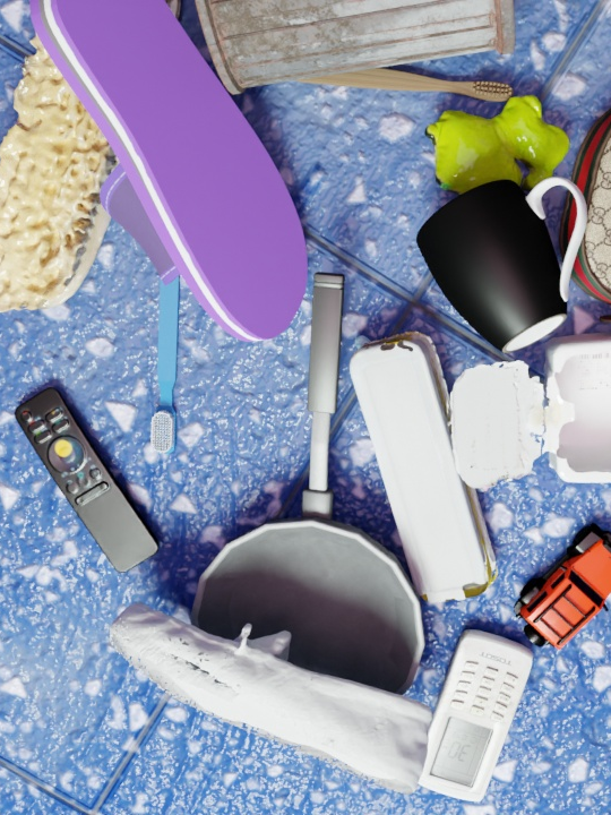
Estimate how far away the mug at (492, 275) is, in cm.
71.8
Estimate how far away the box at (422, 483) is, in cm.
77.8
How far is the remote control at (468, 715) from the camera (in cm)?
82.5
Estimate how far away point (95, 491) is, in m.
0.79
